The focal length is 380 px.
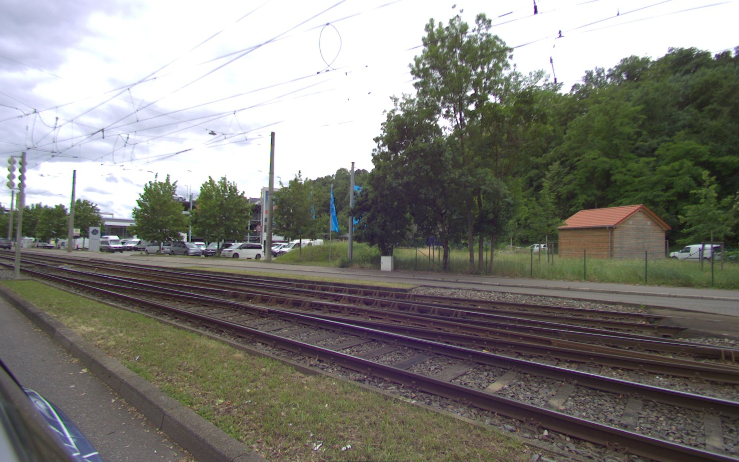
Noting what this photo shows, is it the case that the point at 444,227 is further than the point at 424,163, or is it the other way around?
the point at 444,227

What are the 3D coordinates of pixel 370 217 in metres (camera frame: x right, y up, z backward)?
(0.48, 0.80, -26.65)

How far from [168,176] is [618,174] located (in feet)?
189

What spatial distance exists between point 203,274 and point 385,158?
12.4 metres

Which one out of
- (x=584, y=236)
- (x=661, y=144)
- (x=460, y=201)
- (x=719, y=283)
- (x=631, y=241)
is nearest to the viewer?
(x=719, y=283)

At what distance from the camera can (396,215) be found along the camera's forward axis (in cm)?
2756

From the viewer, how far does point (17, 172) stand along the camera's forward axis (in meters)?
14.1

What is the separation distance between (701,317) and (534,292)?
19.3 feet

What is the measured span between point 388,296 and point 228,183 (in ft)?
107

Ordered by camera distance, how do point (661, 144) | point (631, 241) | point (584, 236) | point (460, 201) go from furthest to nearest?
point (661, 144)
point (584, 236)
point (631, 241)
point (460, 201)

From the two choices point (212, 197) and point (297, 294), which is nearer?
point (297, 294)

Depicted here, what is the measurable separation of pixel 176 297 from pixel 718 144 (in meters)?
55.4

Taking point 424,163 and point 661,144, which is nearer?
point 424,163

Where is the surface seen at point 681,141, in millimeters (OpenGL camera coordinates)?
(40041, 10854, -48481)

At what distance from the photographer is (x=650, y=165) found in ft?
154

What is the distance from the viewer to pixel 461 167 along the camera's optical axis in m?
22.7

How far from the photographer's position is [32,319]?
6.85 metres

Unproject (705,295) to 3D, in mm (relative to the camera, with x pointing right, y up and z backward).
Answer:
(13085, -2466, -14696)

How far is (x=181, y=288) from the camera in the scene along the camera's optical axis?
516 inches

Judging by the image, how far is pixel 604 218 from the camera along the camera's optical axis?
32.5m

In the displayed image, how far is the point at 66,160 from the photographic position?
20.0 metres

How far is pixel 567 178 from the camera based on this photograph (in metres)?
51.2

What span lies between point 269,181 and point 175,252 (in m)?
23.7
